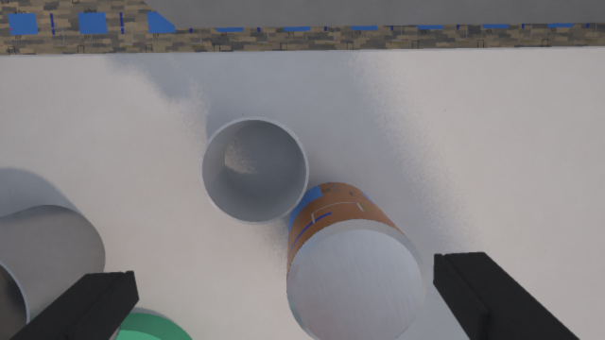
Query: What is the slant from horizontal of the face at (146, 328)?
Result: approximately 89°
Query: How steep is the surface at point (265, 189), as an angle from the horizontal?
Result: approximately 0°
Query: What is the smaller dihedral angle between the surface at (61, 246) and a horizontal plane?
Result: approximately 89°
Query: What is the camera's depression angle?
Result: approximately 81°
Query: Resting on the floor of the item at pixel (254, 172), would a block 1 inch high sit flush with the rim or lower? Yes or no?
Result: yes
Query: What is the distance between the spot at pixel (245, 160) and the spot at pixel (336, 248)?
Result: approximately 5 inches
